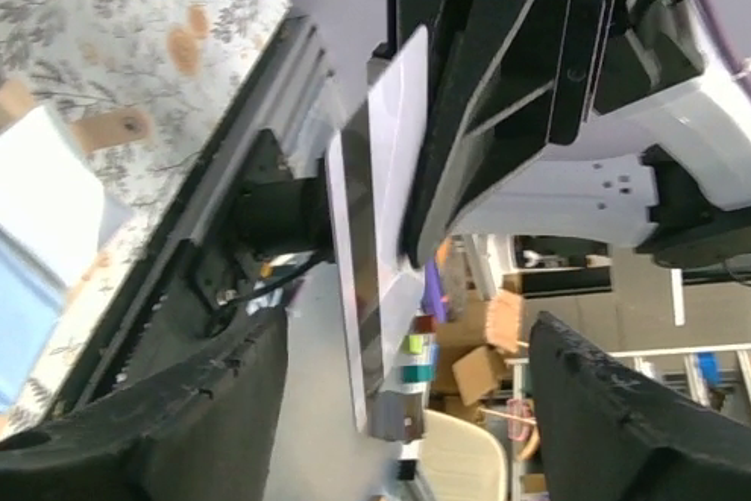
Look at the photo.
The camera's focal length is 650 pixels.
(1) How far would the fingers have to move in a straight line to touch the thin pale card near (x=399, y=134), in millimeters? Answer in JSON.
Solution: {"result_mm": 42}
